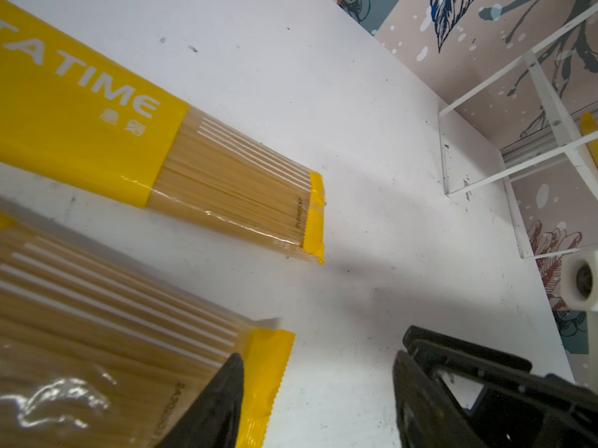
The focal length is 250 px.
Give me the range from the camera to pixel x=142, y=326. (in centimetres)
13.4
Which is farther out, pixel x=427, y=67 or pixel x=110, y=368?
pixel x=427, y=67
Give me the range from the camera to pixel x=57, y=94. (in centimetres)
14.5
What distance separates pixel x=57, y=94 from pixel x=333, y=113 in centimetres?
25.2
Pixel x=333, y=113 closer than 20 centimeters to the lens? (yes/no)
no
